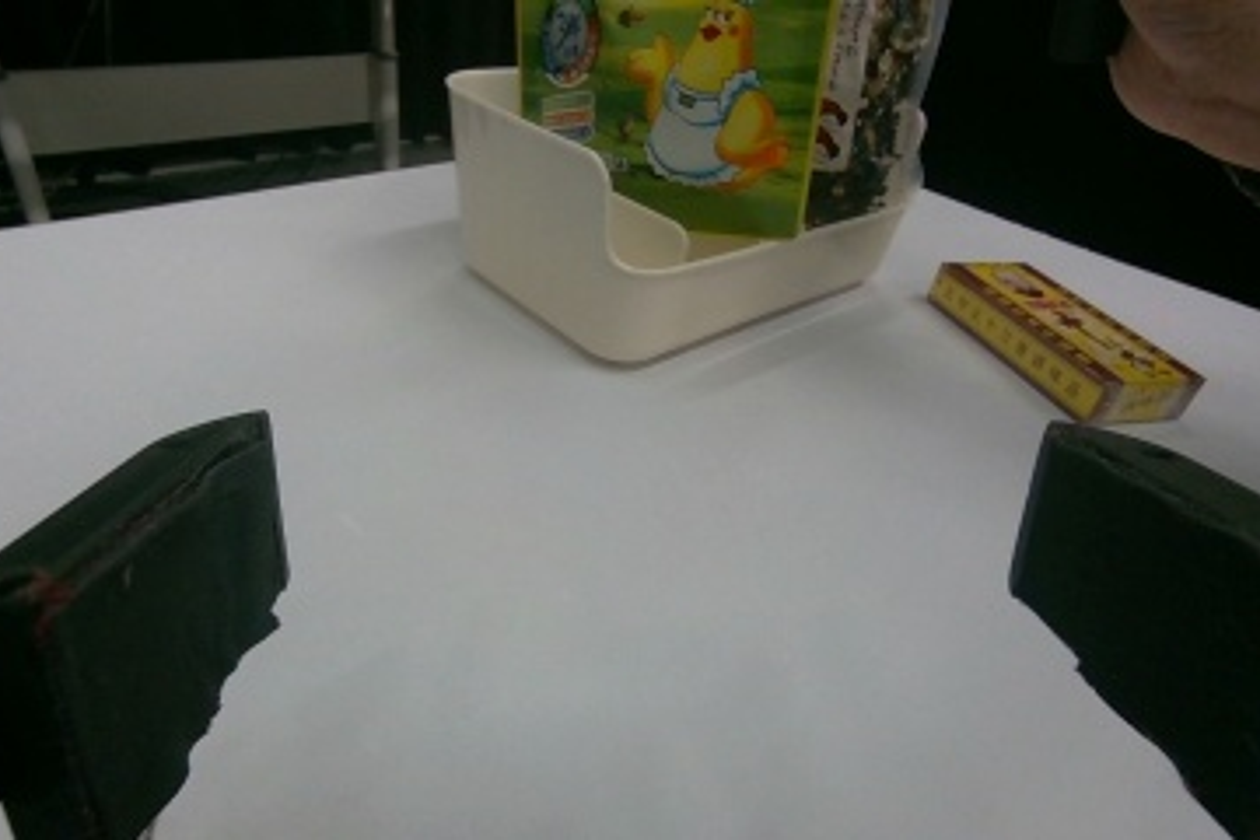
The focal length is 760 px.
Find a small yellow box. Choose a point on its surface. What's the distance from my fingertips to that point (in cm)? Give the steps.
Where the fingertips would meet: pixel (642, 471), depth: about 11.4 cm
Small yellow box: pixel (1058, 337), depth: about 35.8 cm
Forward = object depth - fingertip depth = 35.8 - 11.4 = 24.4 cm
Right of the fingertips: about 21.8 cm
Down from the fingertips: about -4.7 cm
Straight-line distance = sqrt(forward^2 + right^2 + down^2) = sqrt(24.4^2 + 21.8^2 + (-4.7)^2) = 33.1 cm
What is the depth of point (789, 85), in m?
0.30
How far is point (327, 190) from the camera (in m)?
0.46
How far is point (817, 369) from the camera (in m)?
0.35
